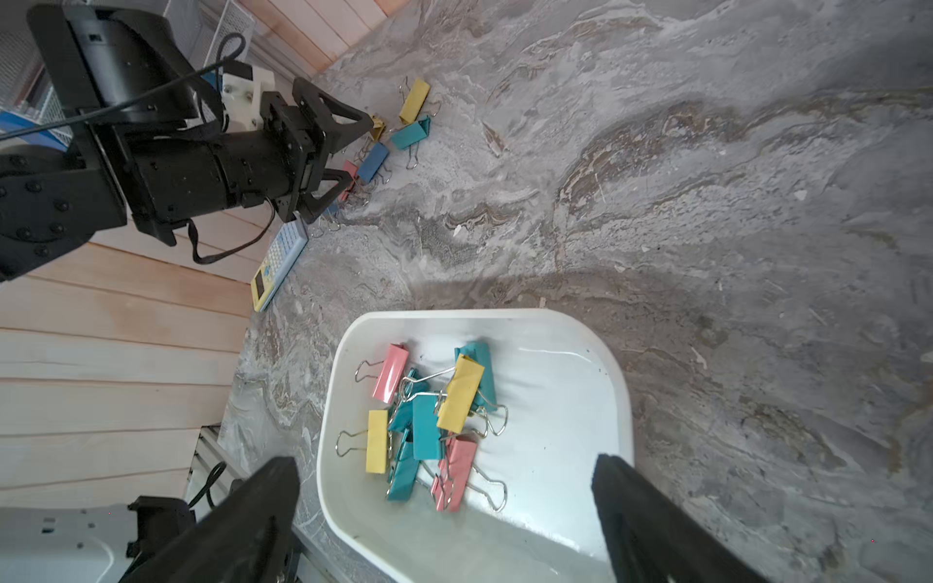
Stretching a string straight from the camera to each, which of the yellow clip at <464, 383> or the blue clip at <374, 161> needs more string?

The blue clip.

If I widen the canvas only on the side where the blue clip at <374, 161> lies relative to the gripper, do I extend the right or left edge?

Left.

